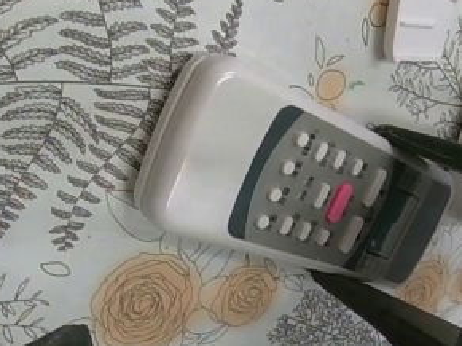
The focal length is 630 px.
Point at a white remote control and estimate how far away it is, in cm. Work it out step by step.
Position in the image: (254, 169)
Endpoints: (257, 252), (329, 108)
Size in the image = sqrt((329 - 257)^2 + (252 - 108)^2) = 161 px
Real size: about 5.2 cm
Depth = focal length * real size / size in the image = 630 * 5.2 / 161 = 20.3 cm
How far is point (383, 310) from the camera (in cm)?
22.3
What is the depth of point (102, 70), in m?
0.17
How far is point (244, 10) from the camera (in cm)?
18.5
